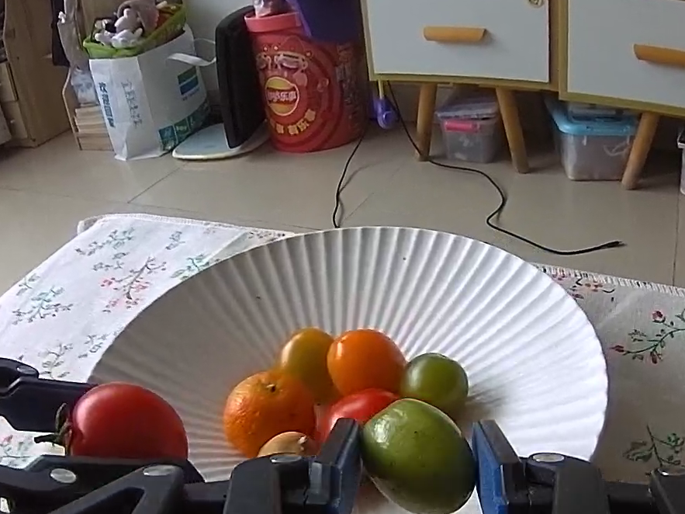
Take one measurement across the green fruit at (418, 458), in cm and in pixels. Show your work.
True size ≈ 3.0 cm
Edges: (383, 409), (456, 511)
Size in pixels = √((456 − 383)² + (511 − 409)²) = 125 px
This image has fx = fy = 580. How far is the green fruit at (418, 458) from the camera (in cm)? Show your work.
Distance = focal length × true size / size in pixels = 580 × 3.0 / 125 = 13.9 cm
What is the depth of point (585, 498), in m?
0.09
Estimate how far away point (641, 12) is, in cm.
82.4
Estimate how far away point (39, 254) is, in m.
1.10
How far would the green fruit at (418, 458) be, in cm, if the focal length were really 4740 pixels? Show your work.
Distance = focal length × true size / size in pixels = 4740 × 3.0 / 125 = 113.8 cm
